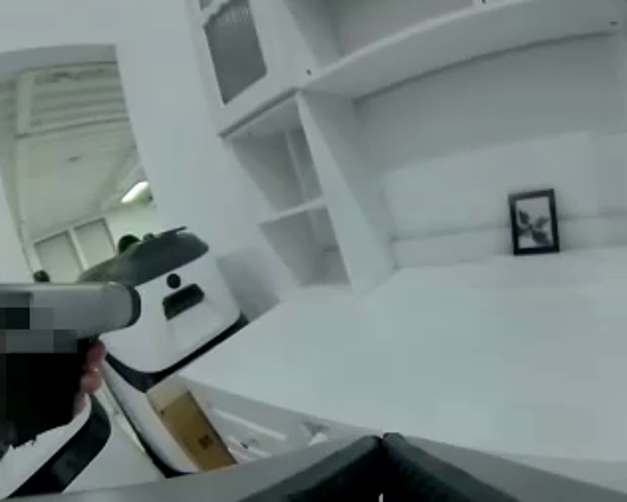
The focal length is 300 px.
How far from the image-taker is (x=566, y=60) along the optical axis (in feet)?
1.606

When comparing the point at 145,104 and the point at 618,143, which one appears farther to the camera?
the point at 145,104

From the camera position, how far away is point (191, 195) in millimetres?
1560

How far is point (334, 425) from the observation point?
0.361 meters

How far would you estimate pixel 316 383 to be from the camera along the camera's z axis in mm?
460

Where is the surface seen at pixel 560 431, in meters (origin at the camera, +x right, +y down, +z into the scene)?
(0.242, 0.180, 0.204)

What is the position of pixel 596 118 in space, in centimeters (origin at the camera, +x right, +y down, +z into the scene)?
(62.3, -33.5, 48.4)

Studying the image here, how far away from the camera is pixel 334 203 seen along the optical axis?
71.9cm

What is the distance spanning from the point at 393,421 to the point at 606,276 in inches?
19.98

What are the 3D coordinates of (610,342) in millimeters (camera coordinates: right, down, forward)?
(400, 117, 275)

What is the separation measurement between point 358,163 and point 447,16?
43.5 centimetres

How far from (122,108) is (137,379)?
2.914 m

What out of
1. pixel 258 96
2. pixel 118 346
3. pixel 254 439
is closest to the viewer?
pixel 254 439

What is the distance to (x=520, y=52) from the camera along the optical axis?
0.550m

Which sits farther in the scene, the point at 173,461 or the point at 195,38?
the point at 173,461

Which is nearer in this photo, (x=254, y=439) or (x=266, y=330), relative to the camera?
(x=254, y=439)

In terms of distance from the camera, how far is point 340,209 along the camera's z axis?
2.406 feet

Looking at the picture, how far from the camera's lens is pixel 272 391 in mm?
483

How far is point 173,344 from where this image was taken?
1.054 m

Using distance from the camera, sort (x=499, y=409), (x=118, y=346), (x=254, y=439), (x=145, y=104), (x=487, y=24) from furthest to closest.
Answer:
(x=145, y=104) > (x=118, y=346) > (x=254, y=439) > (x=487, y=24) > (x=499, y=409)

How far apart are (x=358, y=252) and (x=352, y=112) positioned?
0.407 m

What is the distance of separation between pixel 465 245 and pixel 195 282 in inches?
38.23

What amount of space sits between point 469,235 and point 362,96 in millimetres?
500
